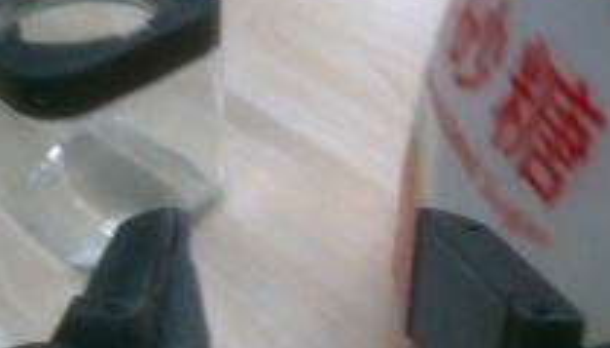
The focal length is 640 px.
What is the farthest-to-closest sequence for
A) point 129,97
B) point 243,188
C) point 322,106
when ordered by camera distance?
point 322,106 → point 243,188 → point 129,97

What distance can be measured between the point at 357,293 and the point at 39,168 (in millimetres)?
112

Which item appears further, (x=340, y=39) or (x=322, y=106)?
(x=340, y=39)

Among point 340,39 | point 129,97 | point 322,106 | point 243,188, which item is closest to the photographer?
point 129,97

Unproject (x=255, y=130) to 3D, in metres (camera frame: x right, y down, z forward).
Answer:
(-0.023, -0.019, 0.282)

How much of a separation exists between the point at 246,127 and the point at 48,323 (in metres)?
0.124

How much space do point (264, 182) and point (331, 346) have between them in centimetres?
7.9

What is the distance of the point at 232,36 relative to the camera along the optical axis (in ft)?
1.121

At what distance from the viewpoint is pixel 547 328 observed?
0.239 ft

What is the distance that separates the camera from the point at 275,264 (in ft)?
0.732

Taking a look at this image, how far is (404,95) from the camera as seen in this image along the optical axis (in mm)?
309

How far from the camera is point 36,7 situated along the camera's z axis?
0.637 feet

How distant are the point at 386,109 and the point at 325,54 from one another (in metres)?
0.054

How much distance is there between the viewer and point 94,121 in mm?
178

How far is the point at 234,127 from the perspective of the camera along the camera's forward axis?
0.282 meters

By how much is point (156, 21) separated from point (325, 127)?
121mm

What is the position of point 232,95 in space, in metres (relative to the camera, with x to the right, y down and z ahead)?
(-0.035, -0.037, 0.300)

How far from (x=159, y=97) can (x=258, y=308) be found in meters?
0.076

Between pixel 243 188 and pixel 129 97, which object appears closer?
pixel 129 97

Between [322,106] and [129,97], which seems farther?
[322,106]

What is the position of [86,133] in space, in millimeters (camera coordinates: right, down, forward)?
(-64, -12, 182)

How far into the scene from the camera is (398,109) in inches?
11.79

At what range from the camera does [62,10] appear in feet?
0.651
